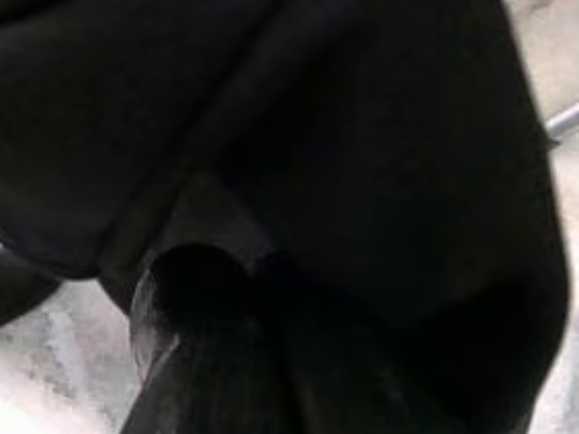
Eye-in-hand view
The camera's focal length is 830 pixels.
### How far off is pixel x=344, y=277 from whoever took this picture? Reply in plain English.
The distance between the lens and pixel x=344, y=277 is 7.9 cm.

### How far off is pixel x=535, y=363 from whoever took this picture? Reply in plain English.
The distance between the lens and pixel x=535, y=363 is 8.1 cm.

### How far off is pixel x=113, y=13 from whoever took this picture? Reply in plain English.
The distance between the lens and pixel x=113, y=13 is 6.2 cm.

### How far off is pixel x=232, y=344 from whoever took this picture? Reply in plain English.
The distance between the lens and pixel x=232, y=344 is 7.0 cm.

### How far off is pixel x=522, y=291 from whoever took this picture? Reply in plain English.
The distance between the lens and pixel x=522, y=291 is 7.8 cm.

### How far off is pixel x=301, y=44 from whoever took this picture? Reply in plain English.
The distance between the lens and pixel x=301, y=44 is 6.4 cm.

